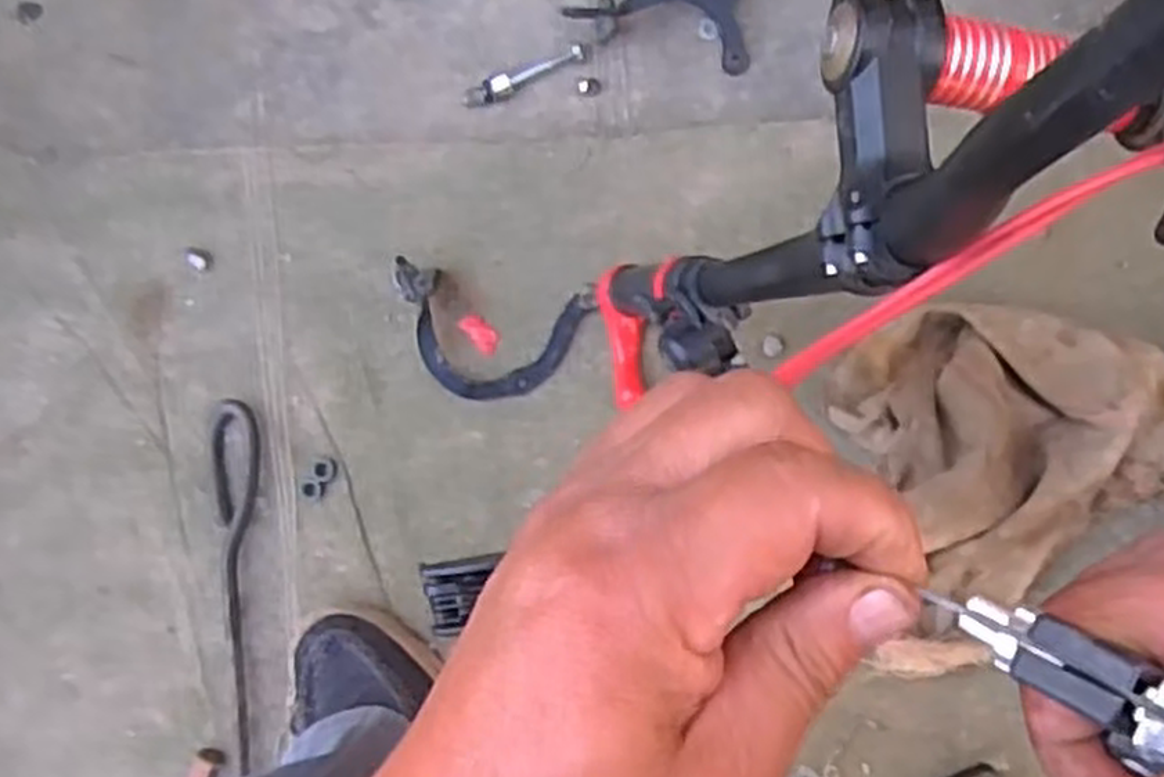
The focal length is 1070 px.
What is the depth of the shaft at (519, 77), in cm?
66.6
